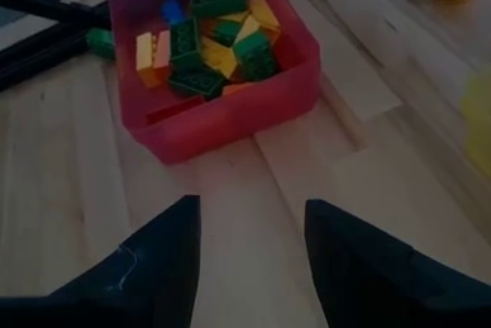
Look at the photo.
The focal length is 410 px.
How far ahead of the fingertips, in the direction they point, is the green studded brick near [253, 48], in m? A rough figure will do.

Approximately 0.29 meters.

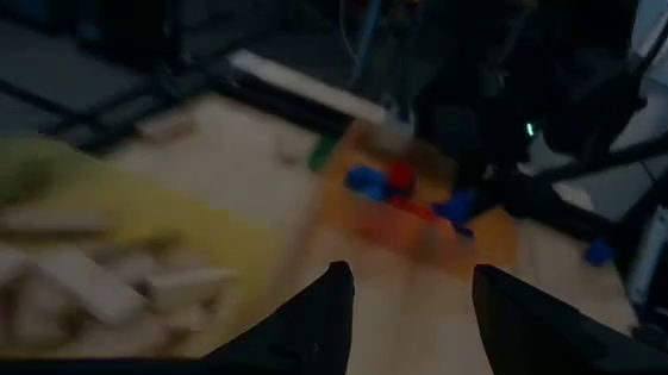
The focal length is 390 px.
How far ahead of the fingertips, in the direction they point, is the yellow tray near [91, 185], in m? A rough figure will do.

Approximately 0.26 meters.

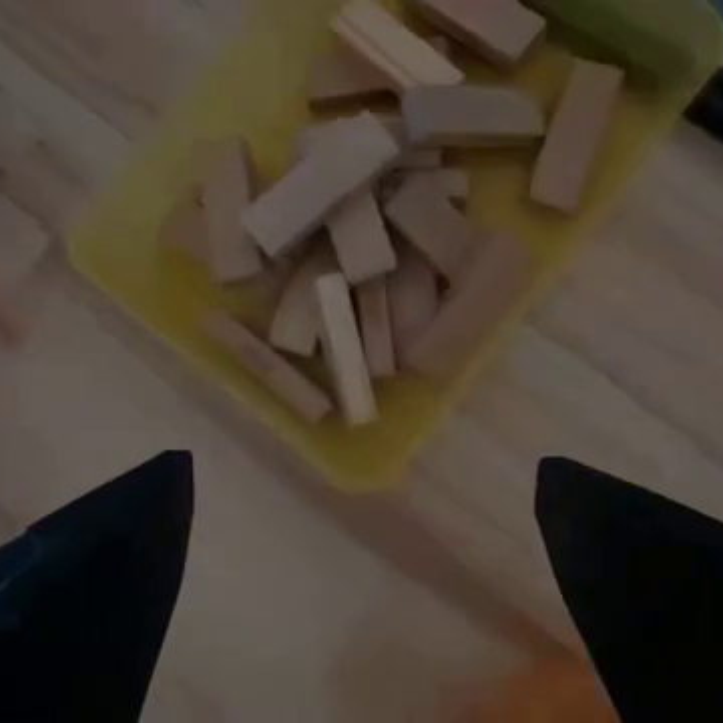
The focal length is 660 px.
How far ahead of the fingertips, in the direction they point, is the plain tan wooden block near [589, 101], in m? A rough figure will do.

Approximately 0.25 meters.

